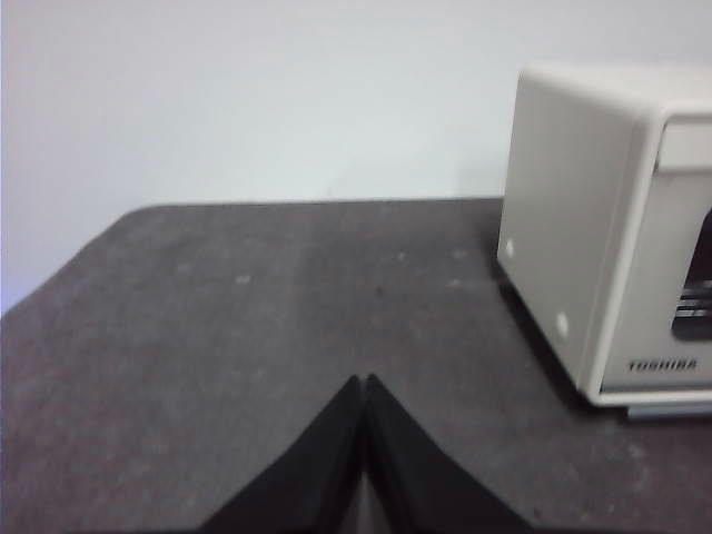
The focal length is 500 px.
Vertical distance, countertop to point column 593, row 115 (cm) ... 19.1
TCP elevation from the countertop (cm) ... 16.2
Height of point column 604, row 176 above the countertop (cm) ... 16.3
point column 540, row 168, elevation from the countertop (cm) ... 14.2
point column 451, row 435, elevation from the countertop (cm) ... 0.0
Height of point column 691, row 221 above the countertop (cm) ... 14.8
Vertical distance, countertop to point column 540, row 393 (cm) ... 0.0
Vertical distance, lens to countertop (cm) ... 24.3
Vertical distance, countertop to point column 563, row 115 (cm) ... 18.4
